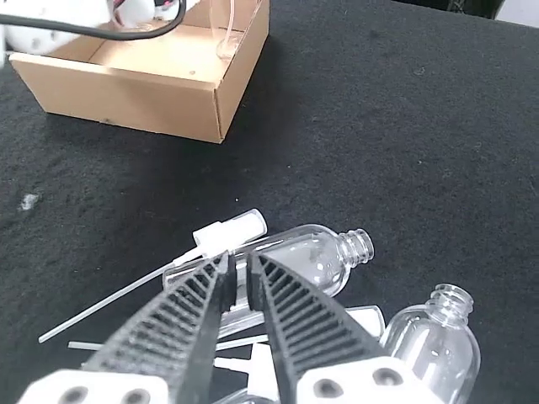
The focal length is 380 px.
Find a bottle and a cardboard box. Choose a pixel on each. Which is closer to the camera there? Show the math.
Bottle: pixel (429, 334), depth ≈ 17.3 cm
Cardboard box: pixel (167, 83), depth ≈ 24.1 cm
Depths: 17.3 < 24.1
Closer: bottle
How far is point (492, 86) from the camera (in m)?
0.306
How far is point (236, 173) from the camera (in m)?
0.263
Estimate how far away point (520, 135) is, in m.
0.277
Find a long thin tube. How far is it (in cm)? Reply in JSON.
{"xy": [189, 256], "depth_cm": 22.1}
